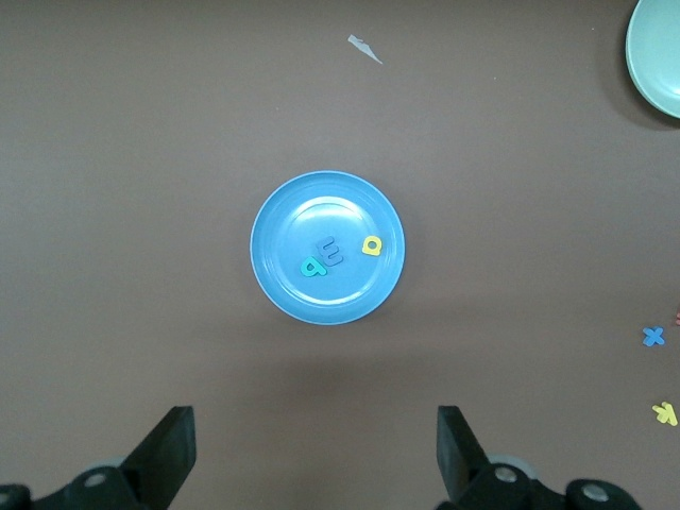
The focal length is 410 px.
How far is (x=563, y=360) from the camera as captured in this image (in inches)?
22.10

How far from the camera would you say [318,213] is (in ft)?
1.78

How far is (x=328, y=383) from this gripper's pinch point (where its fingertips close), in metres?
0.42

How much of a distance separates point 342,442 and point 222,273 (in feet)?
0.94

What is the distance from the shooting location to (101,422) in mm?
574

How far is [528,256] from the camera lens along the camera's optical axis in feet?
1.81

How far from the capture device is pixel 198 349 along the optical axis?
56.5 centimetres

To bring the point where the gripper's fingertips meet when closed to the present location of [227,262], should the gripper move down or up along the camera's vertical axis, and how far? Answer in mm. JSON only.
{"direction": "up", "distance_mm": 58}

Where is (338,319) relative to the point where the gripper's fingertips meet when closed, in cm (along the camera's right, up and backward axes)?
(0.4, -1.5, -37.3)

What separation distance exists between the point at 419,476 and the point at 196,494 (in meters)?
0.32

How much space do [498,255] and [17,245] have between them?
652 mm

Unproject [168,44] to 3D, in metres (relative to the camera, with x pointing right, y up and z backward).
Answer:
(-0.228, 0.281, -0.533)

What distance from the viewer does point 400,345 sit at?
1.842 ft

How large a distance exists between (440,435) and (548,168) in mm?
496

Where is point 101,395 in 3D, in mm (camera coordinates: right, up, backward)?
(-338, -190, -571)

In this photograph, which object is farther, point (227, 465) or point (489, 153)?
point (227, 465)

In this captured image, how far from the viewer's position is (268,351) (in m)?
0.56

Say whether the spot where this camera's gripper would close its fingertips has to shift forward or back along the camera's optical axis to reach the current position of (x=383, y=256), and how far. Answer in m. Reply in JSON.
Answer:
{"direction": "forward", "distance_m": 0.378}

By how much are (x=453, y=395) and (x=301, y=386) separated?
0.689 ft

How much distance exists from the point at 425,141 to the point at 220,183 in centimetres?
27.6

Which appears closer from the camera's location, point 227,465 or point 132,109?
point 132,109

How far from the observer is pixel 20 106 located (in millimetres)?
541

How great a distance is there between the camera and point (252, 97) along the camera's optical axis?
53.7 centimetres

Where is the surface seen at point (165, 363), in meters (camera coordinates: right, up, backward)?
(-0.246, -0.144, -0.567)
